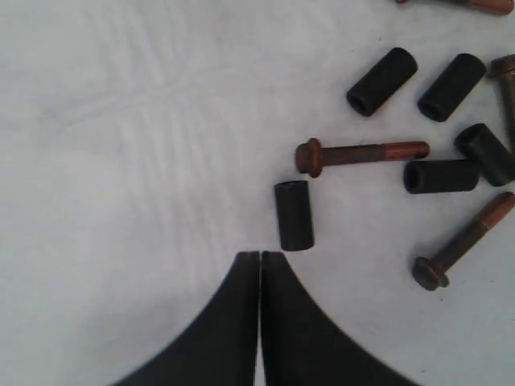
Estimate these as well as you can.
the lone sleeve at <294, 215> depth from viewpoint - 18 centimeters.
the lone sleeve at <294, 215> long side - 3 centimeters.
